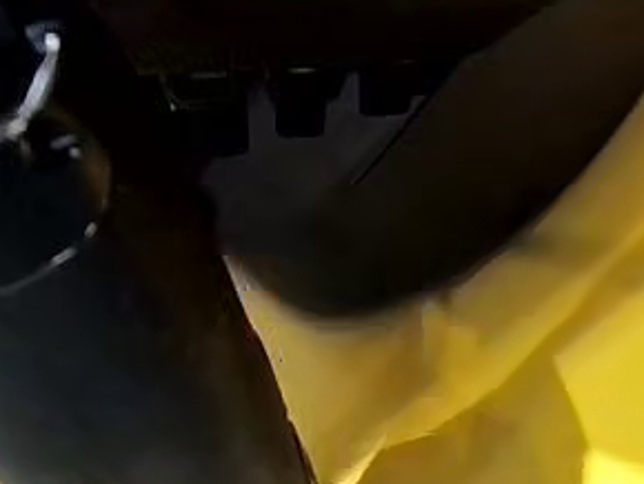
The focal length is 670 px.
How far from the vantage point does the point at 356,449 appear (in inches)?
5.01

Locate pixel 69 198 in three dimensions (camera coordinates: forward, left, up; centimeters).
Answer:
(5.1, 2.0, 0.3)

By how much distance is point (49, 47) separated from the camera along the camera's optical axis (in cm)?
5.3

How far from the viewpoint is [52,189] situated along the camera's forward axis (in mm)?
50

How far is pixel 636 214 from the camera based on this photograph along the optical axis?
0.132m

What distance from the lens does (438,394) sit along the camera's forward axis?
12.5 centimetres

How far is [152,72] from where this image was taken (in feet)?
0.222

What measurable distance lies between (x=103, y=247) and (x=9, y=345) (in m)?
0.011

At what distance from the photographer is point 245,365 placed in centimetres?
6.9

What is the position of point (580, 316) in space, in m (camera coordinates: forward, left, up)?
(0.122, -0.044, -0.013)

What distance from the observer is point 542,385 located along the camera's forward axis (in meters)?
0.115

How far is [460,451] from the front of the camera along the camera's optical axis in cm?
11.3

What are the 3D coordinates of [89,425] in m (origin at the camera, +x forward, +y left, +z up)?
(0.057, 0.021, -0.016)
